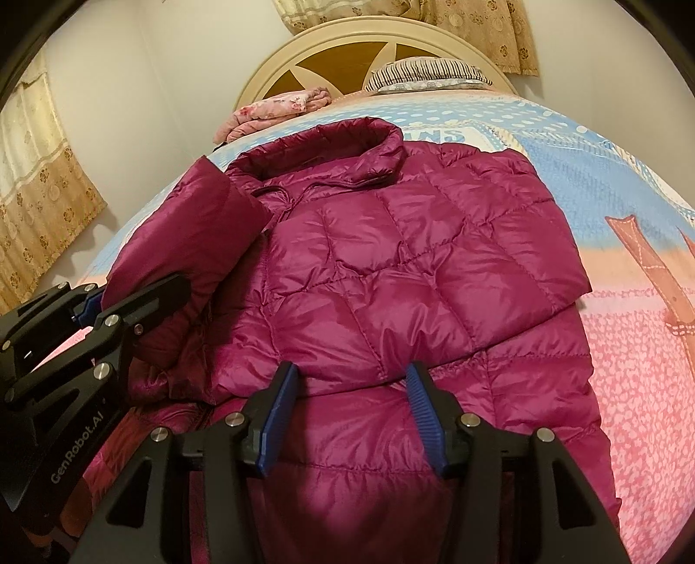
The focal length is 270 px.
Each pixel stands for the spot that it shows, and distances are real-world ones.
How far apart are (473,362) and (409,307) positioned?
0.137ft

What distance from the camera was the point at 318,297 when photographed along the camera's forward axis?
0.146 m

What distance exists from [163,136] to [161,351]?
2138 mm

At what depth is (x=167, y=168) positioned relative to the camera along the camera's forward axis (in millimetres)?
1449

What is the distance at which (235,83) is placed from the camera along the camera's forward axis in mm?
1186

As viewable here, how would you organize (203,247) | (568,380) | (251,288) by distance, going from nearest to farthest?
(568,380)
(203,247)
(251,288)

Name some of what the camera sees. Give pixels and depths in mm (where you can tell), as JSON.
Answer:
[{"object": "puffy jacket", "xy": [391, 260], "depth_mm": 149}, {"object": "bed", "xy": [643, 182]}]

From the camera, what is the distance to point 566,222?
0.451 feet

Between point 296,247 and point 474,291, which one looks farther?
point 296,247

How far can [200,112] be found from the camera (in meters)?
1.343

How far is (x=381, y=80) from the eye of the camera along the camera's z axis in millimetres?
923

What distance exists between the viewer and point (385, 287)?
14.0 cm

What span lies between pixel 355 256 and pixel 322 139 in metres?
0.217

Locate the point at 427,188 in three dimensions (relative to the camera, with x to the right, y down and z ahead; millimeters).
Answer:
(58, -83, 186)

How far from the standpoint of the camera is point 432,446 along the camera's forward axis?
0.075 metres

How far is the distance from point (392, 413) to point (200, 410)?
0.104 metres

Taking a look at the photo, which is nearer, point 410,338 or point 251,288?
point 410,338

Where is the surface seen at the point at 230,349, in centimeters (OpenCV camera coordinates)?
(-6.6, 2.9, 13.7)
